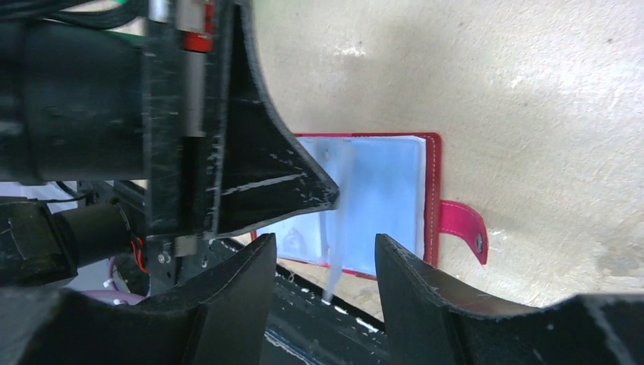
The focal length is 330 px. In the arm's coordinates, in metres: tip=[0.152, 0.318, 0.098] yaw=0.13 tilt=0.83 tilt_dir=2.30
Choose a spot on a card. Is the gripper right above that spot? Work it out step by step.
Card: pixel (334, 228)
Spot straight below the gripper: (389, 210)
Offset right in the picture ~ -0.041 m
Offset up in the picture ~ -0.019 m
Picture right, in the arm's axes = (cos(yaw), sin(yaw)) = (cos(0.13), sin(0.13)) = (0.992, 0.130)
Picture up, in the arm's axes = (-sin(yaw), cos(yaw)) = (-0.130, 0.992)
Move = offset right * picture right + offset up * picture up = -0.041 * (0.992, 0.130) + (-0.019) * (-0.130, 0.992) = (-0.038, -0.024) m
New position = tip + move = (0.152, 0.318) + (-0.038, -0.024) = (0.114, 0.294) m
Distance to move = sqrt((-0.038)**2 + (-0.024)**2) = 0.045 m
Lined up (within 0.02 m)? 0.045 >= 0.02, so no
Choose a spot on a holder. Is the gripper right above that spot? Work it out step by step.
Holder: pixel (380, 190)
Spot straight below the gripper: (389, 210)
Offset right in the picture ~ -0.007 m
Offset up in the picture ~ 0.012 m
Picture right, in the arm's axes = (cos(yaw), sin(yaw)) = (cos(0.13), sin(0.13)) = (0.992, 0.130)
Picture up, in the arm's axes = (-sin(yaw), cos(yaw)) = (-0.130, 0.992)
Move = offset right * picture right + offset up * picture up = -0.007 * (0.992, 0.130) + 0.012 * (-0.130, 0.992) = (-0.009, 0.011) m
New position = tip + move = (0.152, 0.318) + (-0.009, 0.011) = (0.143, 0.329) m
Distance to move = sqrt((-0.009)**2 + 0.011**2) = 0.014 m
Lined up (within 0.02 m)? 0.014 < 0.02, so yes
